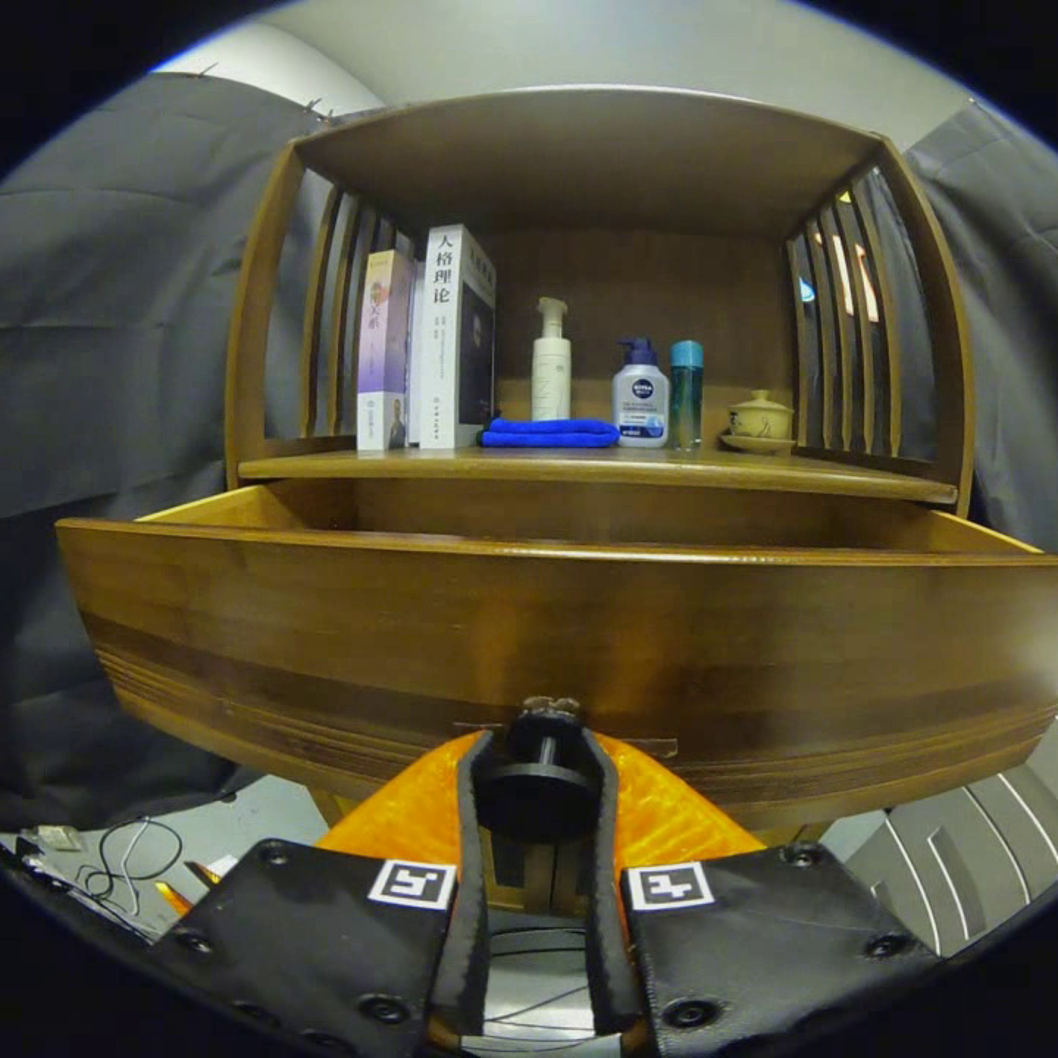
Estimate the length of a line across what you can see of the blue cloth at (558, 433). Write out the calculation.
Physical span ≈ 13.2 cm
Edges: (484, 433), (617, 433)
Apparent span = 617 - 484 = 133 px
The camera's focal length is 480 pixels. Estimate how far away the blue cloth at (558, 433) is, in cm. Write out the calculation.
Depth = focal length · physical span / apparent span = 480 · 13.2 / 133 = 47.6 cm
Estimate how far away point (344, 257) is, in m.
0.399
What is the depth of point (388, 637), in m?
0.145
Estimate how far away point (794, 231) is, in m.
0.447
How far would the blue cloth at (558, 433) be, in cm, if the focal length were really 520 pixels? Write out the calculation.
Depth = focal length · physical span / apparent span = 520 · 13.2 / 133 = 51.6 cm
